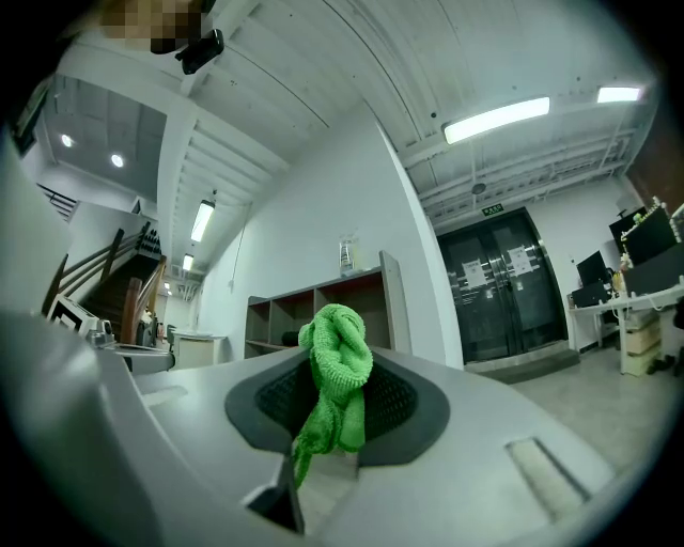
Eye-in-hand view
Input: I need to know: is the spot at pixel (464, 186) over 4 m from the camera? Yes or no?
Output: no
Input: the spot at pixel (341, 288) vs the spot at pixel (457, 219), which is further away
Output: spot at pixel (457, 219)
Input: distance from camera to the spot at pixel (249, 325)? [meters] A rough figure will do.
Output: 0.9
Input: Compute the depth difference, the spot at pixel (478, 276) minus the spot at pixel (419, 178). [meters] A rough figure will do.
Output: 0.5
Input: Quick one: depth of the spot at pixel (227, 225)? [meters] A rough figure will do.
Output: 2.6
